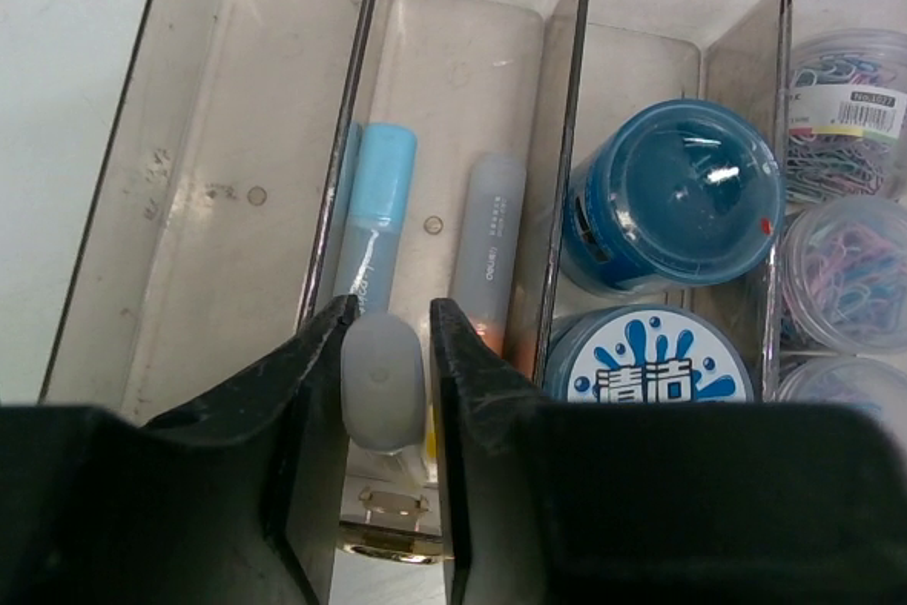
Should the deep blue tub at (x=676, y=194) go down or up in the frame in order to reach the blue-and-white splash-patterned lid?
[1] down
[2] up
[1]
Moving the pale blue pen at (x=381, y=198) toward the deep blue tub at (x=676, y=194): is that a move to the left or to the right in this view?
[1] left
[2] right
[2]
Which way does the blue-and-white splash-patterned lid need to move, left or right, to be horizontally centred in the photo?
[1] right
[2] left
[2]
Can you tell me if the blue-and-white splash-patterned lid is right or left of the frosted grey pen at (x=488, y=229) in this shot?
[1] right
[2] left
[1]
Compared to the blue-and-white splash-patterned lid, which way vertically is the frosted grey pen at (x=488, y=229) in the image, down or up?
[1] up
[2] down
[1]
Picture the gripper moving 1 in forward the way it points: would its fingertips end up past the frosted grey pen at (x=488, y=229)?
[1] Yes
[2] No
[2]
